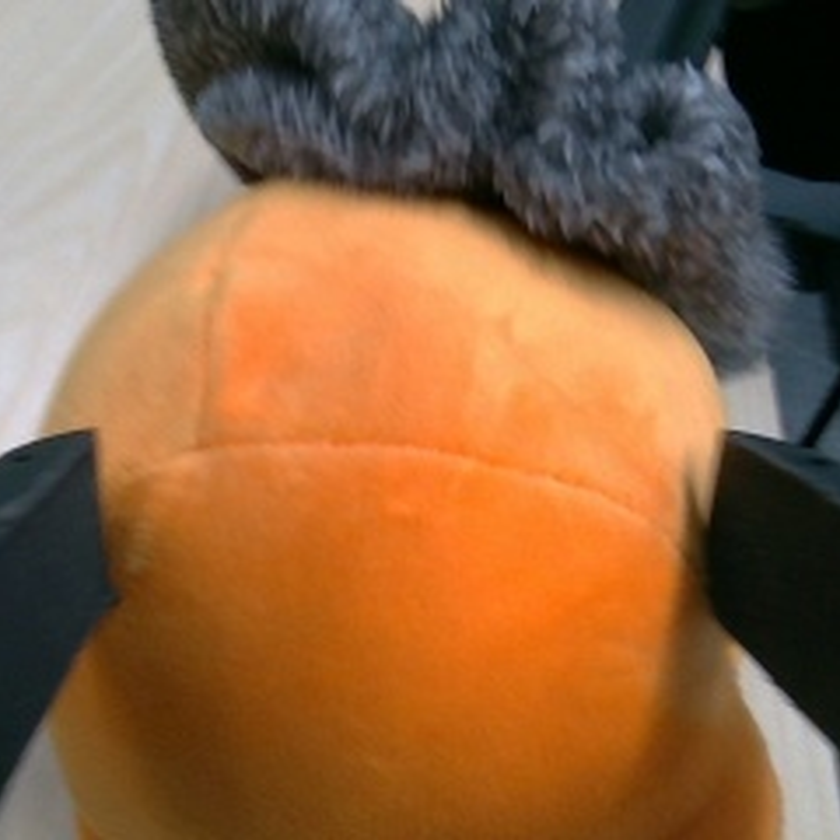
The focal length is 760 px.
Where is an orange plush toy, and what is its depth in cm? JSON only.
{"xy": [390, 383], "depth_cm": 8.6}
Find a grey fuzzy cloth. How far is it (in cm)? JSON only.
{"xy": [488, 106], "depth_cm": 11.2}
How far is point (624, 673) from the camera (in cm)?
8.6
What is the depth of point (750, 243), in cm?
11.8
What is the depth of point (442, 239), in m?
0.110
